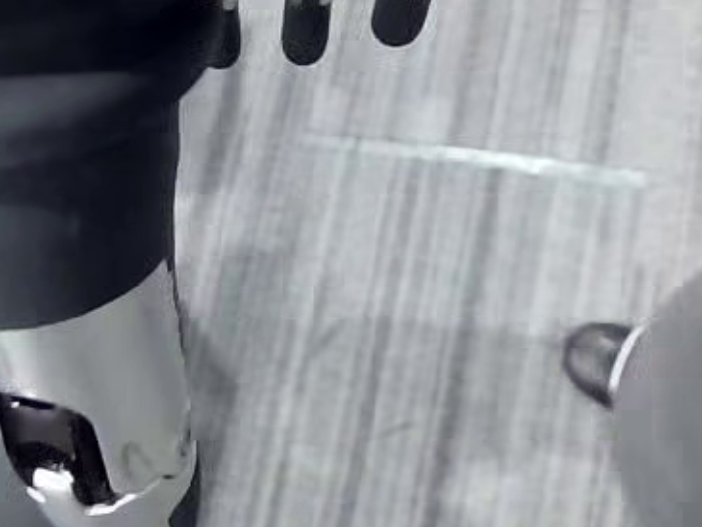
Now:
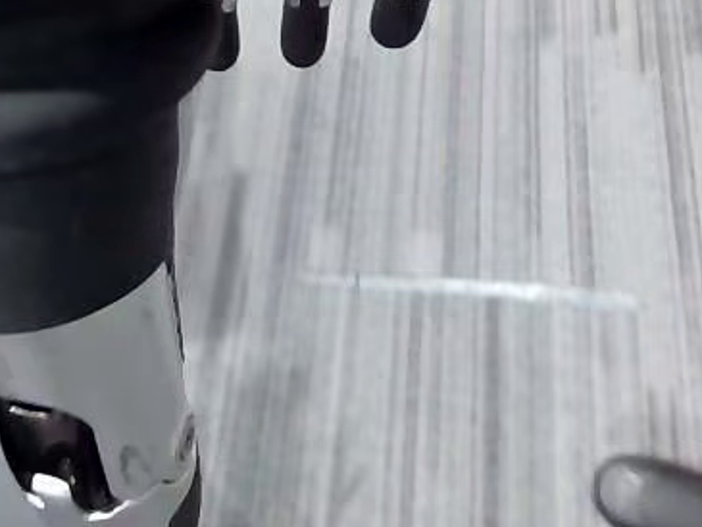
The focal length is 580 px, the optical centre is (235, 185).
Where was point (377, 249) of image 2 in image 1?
[383, 110]
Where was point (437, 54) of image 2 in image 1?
out of view
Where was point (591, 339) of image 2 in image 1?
[589, 214]
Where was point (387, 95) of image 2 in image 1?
out of view
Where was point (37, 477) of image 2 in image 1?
on the gripper
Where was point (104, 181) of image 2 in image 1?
on the gripper
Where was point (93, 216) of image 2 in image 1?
on the gripper
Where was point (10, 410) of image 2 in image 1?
on the gripper
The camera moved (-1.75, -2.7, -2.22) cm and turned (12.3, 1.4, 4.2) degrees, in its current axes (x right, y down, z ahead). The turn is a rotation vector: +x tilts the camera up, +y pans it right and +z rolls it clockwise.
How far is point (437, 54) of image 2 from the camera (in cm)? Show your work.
Match in image 1: out of view, so can't triangulate
Depth ≈ 71.4 cm
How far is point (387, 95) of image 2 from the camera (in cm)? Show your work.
Match in image 1: out of view, so can't triangulate
Depth ≈ 72.0 cm
